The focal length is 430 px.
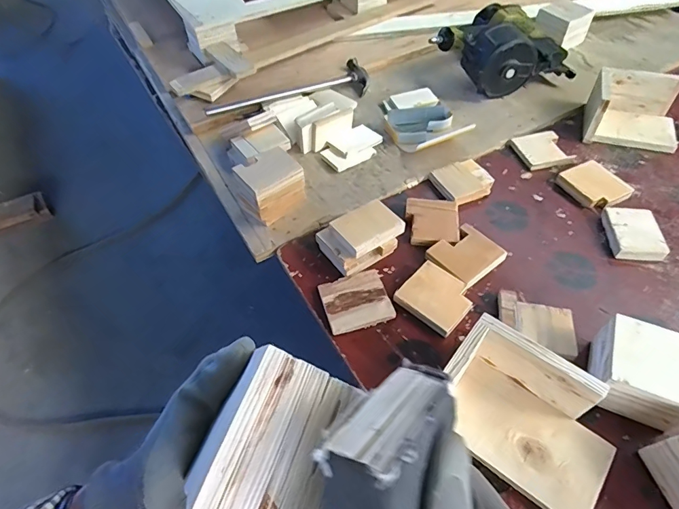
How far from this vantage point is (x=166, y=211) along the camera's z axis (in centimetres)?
147.5

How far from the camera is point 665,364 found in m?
0.462

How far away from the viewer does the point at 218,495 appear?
0.210 metres

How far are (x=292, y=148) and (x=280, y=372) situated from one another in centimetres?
64.7

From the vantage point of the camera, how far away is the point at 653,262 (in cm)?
62.8

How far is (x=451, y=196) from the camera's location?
71.4cm

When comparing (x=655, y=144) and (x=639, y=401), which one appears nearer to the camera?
(x=639, y=401)

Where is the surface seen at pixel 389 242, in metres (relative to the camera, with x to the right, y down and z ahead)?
(0.073, -0.017, 0.627)

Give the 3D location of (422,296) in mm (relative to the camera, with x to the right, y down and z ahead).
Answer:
(117, 59, 598)

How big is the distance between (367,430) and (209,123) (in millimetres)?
798

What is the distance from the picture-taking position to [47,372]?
1.178 metres

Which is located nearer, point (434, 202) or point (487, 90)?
point (434, 202)

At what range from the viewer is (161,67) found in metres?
1.006

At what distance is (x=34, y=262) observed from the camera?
1.392 meters

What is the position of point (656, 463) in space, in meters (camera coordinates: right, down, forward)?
(0.333, 0.220, 0.448)

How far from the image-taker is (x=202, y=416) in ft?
0.893

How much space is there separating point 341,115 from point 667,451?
2.201ft

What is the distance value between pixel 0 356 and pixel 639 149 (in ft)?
5.260

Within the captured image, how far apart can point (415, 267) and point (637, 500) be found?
1.204 feet

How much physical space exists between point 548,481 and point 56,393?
122.1cm

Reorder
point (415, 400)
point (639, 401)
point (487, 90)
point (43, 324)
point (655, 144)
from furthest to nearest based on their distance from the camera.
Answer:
point (43, 324) > point (487, 90) > point (655, 144) > point (639, 401) > point (415, 400)

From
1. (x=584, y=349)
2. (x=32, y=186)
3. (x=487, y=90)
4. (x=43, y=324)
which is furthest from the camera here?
(x=32, y=186)

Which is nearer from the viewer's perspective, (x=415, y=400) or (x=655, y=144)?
(x=415, y=400)
